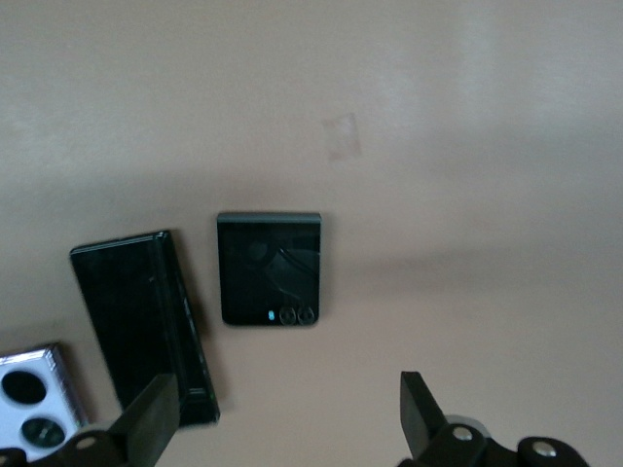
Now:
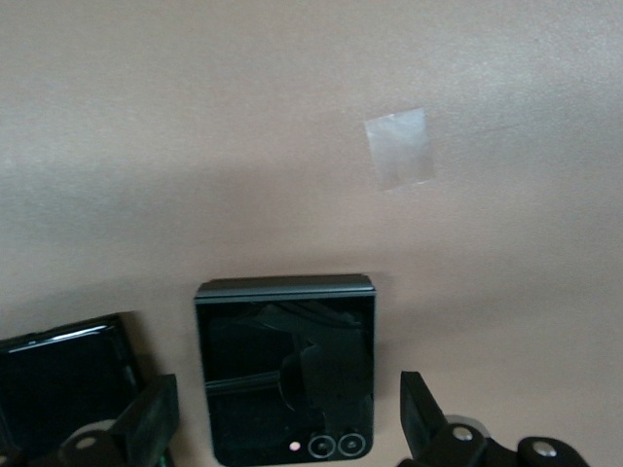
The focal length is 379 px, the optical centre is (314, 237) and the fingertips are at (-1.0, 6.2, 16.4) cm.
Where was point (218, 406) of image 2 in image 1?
[226, 286]
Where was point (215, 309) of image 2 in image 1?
[228, 225]
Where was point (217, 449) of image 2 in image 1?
[224, 314]
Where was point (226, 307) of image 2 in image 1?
[234, 224]
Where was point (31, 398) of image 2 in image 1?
[115, 275]
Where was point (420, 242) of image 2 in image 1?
[352, 195]
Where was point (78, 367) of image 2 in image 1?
[143, 258]
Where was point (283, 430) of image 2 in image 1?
[264, 303]
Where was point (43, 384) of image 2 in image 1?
[122, 268]
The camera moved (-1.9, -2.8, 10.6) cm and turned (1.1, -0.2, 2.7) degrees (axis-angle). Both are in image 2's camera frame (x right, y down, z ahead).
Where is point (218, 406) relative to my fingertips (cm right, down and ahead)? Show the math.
In image 1: (226, 286)
Lens distortion: small
Corrected for the turn = (226, 286) rotated by (-1.1, 0.2, -2.7) degrees = (230, 297)
Disparity in y = 297 − 406 = -109 px
Pixels from centre = 297 − 237 = 60 px
Depth = (focal length × move down − pixels from centre × move ahead) / disparity = (379 × (-2.8) − 60 × 10.6) / (-109) = (-1061.2 − 636) / (-109) = -1697.2 / (-109) = 15.6 cm
Right of the camera = (x − centre x) × depth / focal length = (218 − 314) × 15.6 / 379 = -4.0 cm
Down from the camera = (y − centre y) × depth / focal length = (406 − 237) × 15.6 / 379 = 7.0 cm
From the fingertips = (right, down, depth) − fingertips = (-4.0, 7.0, 15.6) − (-1.0, 6.2, 16.4) = (-3.0, 0.8, -0.8) cm
Between the fingers? maybe
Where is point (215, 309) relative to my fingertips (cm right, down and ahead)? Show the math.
In image 1: (228, 225)
Lens distortion: small
Corrected for the turn = (228, 225) rotated by (-1.1, 0.2, -2.7) degrees = (229, 236)
Disparity in y = 236 − 309 = -73 px
Pixels from centre = 236 − 237 = -1 px
Depth = (focal length × move down − pixels from centre × move ahead) / disparity = (379 × (-2.8) − (-1) × 10.6) / (-73) = (-1061.2 − (-10.6)) / (-73) = -1050.6 / (-73) = 14.4 cm
Right of the camera = (x − centre x) × depth / focal length = (215 − 314) × 14.4 / 379 = -3.8 cm
Down from the camera = (y − centre y) × depth / focal length = (309 − 237) × 14.4 / 379 = 2.7 cm
From the fingertips = (right, down, depth) − fingertips = (-3.8, 2.7, 14.4) − (-1.0, 6.2, 16.4) = (-2.8, -3.5, -2.0) cm
Between the fingers? no
